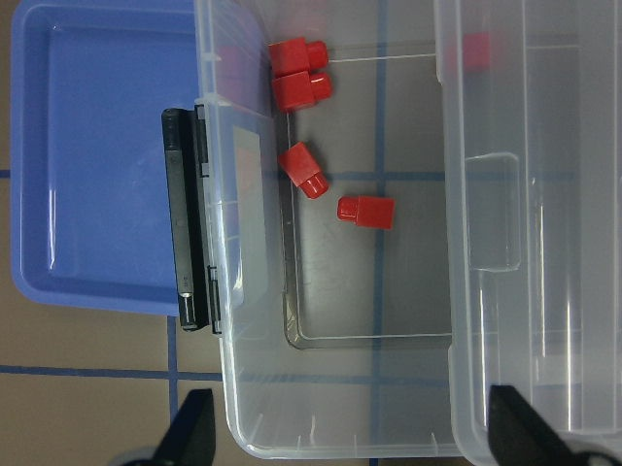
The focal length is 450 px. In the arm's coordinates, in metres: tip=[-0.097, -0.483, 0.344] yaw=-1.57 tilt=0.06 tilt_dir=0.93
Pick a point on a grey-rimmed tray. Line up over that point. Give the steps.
Grey-rimmed tray: pixel (369, 335)
Going straight down, the gripper lands at: (341, 261)
Error right in the image ~ 0.030 m
Error up in the image ~ -0.085 m
Image right, in the arm's axes = (cos(yaw), sin(yaw)) = (cos(-1.57), sin(-1.57)) = (0.001, -1.000)
Image up, in the arm's axes = (-sin(yaw), cos(yaw)) = (1.000, 0.001)
Move = error right * image right + error up * image up = 0.030 * (0.001, -1.000) + (-0.085) * (1.000, 0.001) = (-0.085, -0.030) m
Target = tip + move = (-0.097, -0.483) + (-0.085, -0.030) = (-0.182, -0.513) m
Distance to move = sqrt((-0.085)**2 + (-0.030)**2) = 0.090 m
Lined up already (within 0.02 m)? 0.090 >= 0.02, so no
